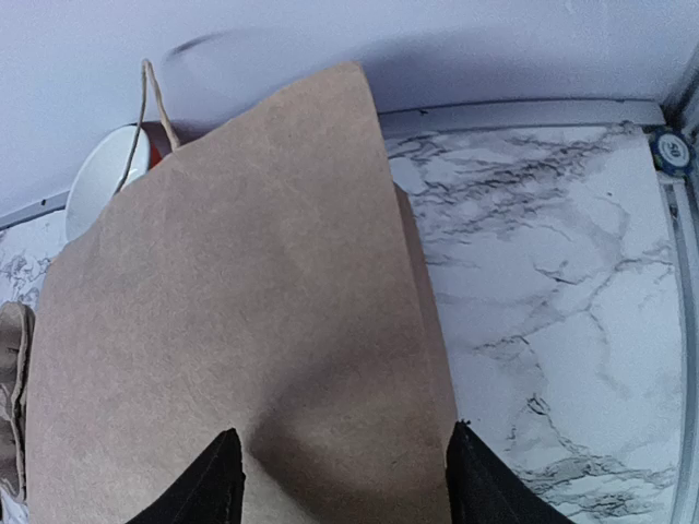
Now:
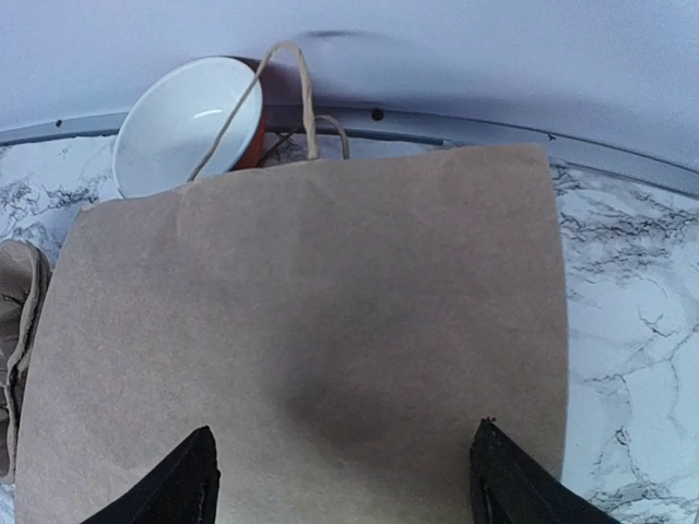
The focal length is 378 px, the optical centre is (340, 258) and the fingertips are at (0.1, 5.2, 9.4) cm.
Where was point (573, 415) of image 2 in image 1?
[466, 388]
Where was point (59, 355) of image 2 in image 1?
[40, 382]
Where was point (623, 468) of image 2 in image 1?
[547, 442]
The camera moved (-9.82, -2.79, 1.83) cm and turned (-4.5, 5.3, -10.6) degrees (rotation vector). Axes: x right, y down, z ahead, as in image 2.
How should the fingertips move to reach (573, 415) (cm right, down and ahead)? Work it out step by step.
Match in image 1: (466, 388)
Lens distortion: too large to triangulate
Estimated depth ≈ 17.8 cm
Right of the camera ≈ 13.6 cm
Down from the camera ≈ 9.1 cm
From the fingertips = (right, down, depth) - fingertips = (13.6, 9.1, 17.8) - (0.1, 5.2, 9.4) = (13.5, 3.9, 8.4) cm
If I closed now, would that point be between the fingertips? no
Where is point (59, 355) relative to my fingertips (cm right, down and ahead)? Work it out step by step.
Match in image 1: (40, 382)
Lens distortion: too large to triangulate
Estimated depth ≈ 15.7 cm
Right of the camera ≈ -14.9 cm
Down from the camera ≈ 5.1 cm
From the fingertips = (right, down, depth) - fingertips = (-14.9, 5.1, 15.7) - (0.1, 5.2, 9.4) = (-15.0, -0.1, 6.3) cm
If I closed now, would that point be between the fingertips? no
